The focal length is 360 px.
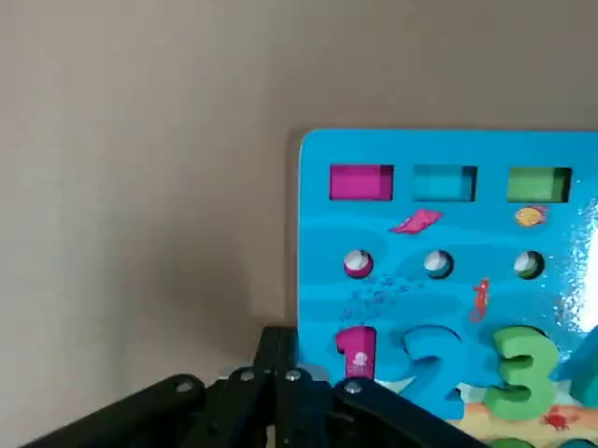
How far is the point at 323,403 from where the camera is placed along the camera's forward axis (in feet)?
0.315

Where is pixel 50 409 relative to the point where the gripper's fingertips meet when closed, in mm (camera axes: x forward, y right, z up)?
(8, -106, -32)

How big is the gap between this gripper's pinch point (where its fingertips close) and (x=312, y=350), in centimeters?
1.8

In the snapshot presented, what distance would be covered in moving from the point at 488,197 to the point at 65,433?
150mm

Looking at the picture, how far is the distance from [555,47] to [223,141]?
5.18 inches

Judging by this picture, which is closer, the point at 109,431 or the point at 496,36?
the point at 109,431

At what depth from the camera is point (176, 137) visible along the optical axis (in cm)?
14.4

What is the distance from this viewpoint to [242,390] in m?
0.101

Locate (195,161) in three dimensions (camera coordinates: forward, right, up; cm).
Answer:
(14.5, -4.2, 2.7)

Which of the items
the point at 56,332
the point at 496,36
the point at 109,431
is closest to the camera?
the point at 109,431

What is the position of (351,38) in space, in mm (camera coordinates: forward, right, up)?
(137, 19, 73)

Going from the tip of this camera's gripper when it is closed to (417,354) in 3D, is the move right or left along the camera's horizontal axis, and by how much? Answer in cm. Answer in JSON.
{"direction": "right", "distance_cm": 5.4}

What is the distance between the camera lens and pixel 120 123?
0.144 m

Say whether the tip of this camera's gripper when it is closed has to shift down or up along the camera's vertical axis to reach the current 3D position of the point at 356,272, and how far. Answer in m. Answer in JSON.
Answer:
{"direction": "up", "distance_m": 0.034}

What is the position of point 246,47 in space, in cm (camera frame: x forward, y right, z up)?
(13.8, -2.1, 7.0)

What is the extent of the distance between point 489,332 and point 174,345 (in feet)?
0.432

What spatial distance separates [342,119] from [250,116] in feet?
0.118

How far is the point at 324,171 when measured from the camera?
5.34 inches

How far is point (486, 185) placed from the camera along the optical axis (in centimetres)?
13.6

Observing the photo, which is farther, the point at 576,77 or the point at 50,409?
the point at 50,409

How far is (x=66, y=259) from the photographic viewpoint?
15.3cm

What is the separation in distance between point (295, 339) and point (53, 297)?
0.350 ft

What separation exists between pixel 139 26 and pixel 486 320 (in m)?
0.177

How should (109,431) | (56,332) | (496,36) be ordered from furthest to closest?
(56,332)
(496,36)
(109,431)

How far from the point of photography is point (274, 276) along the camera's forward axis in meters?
0.152

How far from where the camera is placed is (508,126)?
0.141 m

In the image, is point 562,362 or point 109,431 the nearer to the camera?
point 109,431
